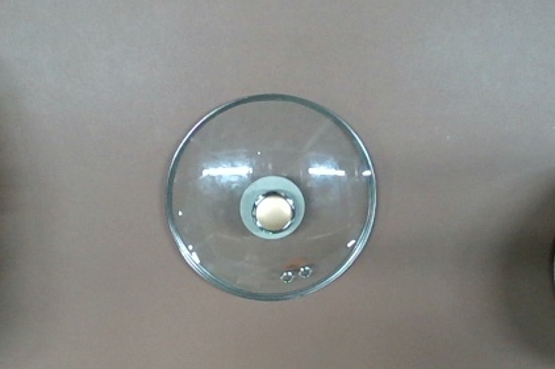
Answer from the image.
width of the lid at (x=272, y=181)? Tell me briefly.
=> Best guess: 9.5 inches.
